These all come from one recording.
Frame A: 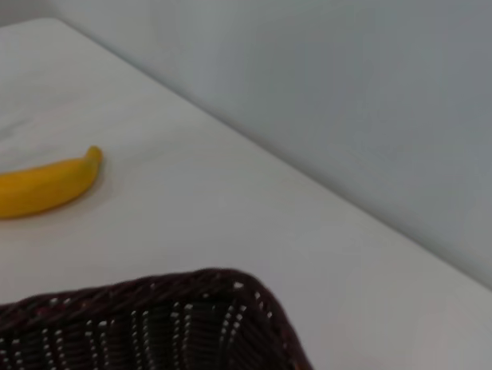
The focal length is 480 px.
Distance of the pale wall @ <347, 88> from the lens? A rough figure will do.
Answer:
17 inches
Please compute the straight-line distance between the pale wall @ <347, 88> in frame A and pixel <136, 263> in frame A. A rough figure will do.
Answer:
10 inches
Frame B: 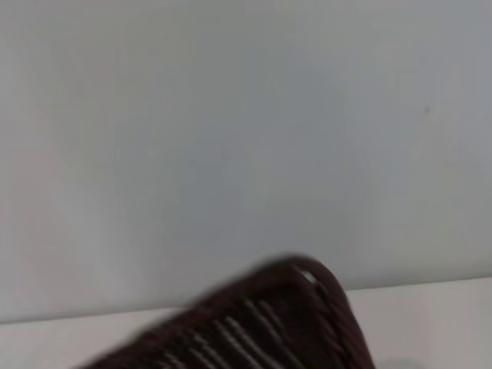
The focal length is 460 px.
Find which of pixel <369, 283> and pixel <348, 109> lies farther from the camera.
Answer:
pixel <369, 283>
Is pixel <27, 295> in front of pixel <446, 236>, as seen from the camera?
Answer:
no
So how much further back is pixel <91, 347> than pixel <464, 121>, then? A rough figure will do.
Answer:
5 inches
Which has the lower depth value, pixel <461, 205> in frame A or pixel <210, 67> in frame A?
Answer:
pixel <461, 205> in frame A
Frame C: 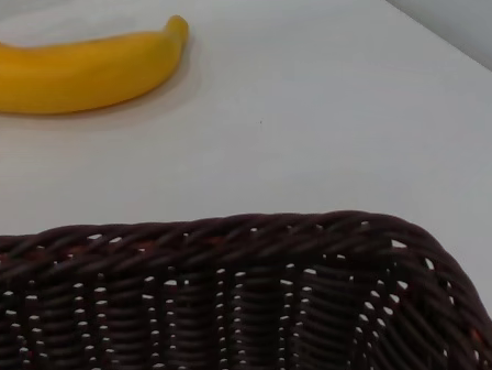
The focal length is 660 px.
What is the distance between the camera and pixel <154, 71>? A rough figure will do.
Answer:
17 inches
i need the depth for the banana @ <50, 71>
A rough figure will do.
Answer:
16 inches
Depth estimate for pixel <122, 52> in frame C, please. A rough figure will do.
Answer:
16 inches
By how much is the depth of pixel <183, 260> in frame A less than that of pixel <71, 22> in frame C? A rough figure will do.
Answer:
3 inches
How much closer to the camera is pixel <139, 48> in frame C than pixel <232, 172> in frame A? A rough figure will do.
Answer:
4 inches
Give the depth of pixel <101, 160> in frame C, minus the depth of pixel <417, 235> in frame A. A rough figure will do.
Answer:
-3 inches
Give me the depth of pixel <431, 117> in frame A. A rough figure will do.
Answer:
16 inches
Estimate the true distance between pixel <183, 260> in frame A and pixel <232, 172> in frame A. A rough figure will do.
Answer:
5 inches
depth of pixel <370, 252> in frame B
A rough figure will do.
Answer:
19 inches
